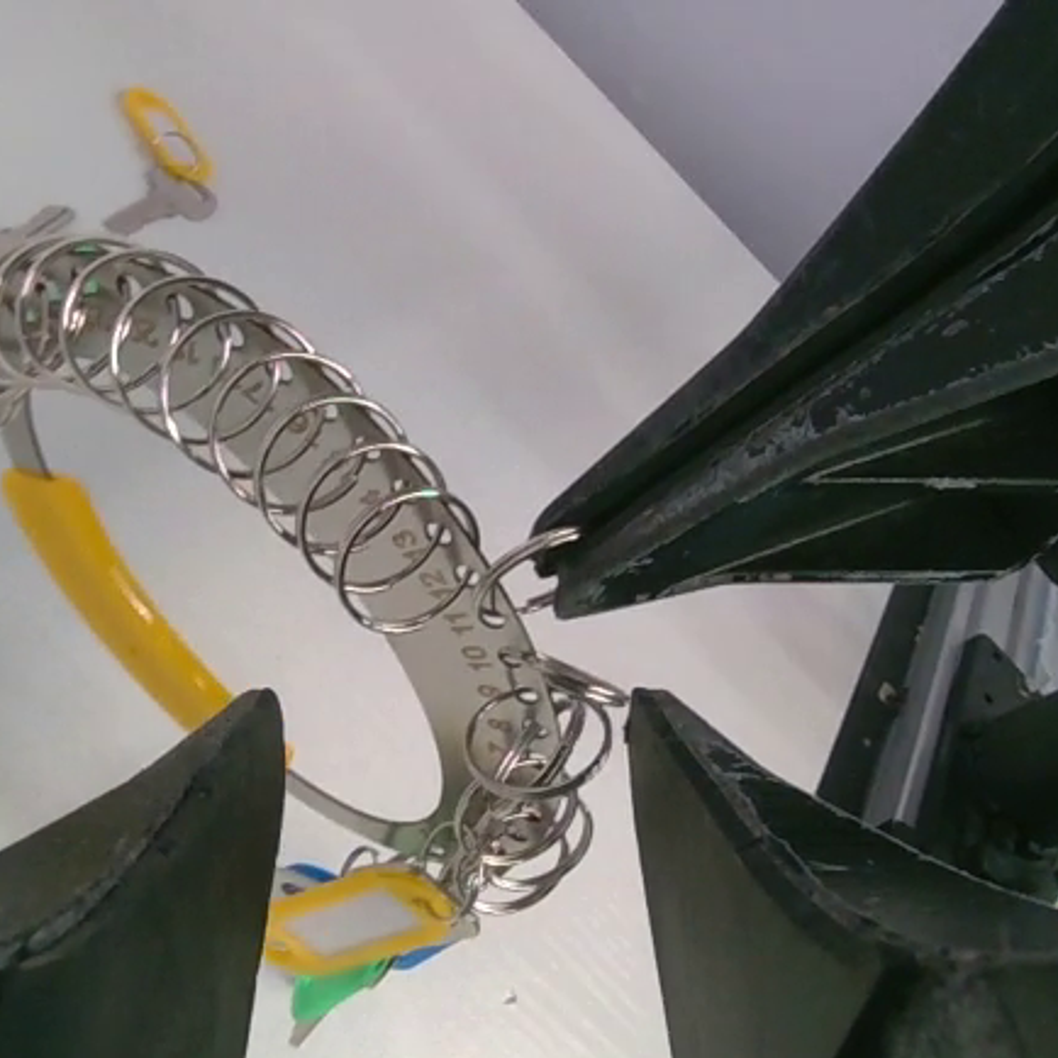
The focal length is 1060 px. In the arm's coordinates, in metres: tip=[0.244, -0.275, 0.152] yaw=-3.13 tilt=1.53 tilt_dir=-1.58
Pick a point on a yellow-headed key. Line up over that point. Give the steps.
Yellow-headed key: pixel (157, 135)
Where the gripper would land: (133, 977)
Error right in the image ≈ -0.052 m (measured parallel to the ground, though from here the point appears right of the landing spot)
Error up in the image ≈ 0.306 m
Image right, in the arm's axes = (cos(yaw), sin(yaw)) = (cos(-3.13), sin(-3.13)) = (-1.000, -0.012)
Image up, in the arm's axes = (-sin(yaw), cos(yaw)) = (0.012, -1.000)
Move = error right × image right + error up × image up = -0.052 × (-1.000, -0.012) + 0.306 × (0.012, -1.000) = (0.056, -0.305) m
Target = tip + move = (0.244, -0.275) + (0.056, -0.305) = (0.300, -0.580) m
Distance to move = √(0.056² + (-0.305)²) = 0.310 m
Lined up to begin with (within 0.02 m)? 0.310 ≥ 0.02, so no
